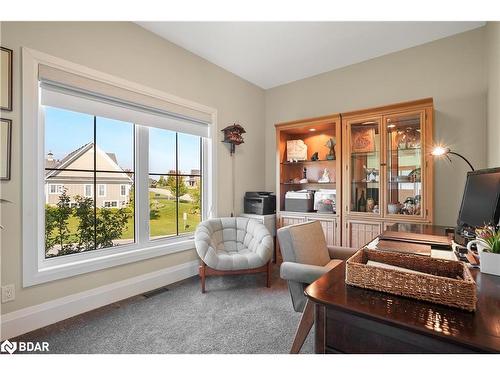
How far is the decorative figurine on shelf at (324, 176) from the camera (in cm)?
339.1
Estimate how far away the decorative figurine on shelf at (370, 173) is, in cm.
289.9
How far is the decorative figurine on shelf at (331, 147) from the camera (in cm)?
331.4
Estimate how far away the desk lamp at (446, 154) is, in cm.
212.2
